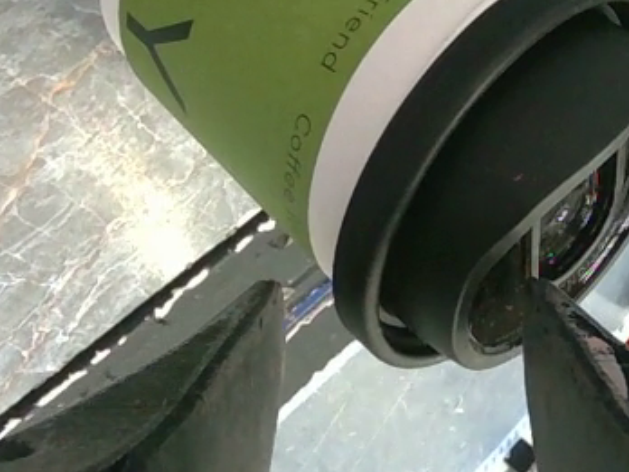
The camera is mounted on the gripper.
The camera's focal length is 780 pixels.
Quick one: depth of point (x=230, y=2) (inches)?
Depth: 6.1 inches.
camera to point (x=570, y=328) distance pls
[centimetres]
Depth: 10.7 centimetres.
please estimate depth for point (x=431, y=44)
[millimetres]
122 millimetres.
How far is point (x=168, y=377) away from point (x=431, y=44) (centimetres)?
About 6.4 centimetres.
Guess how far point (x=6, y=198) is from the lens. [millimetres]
Roughly 218 millimetres.
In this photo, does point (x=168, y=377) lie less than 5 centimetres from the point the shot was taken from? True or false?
false
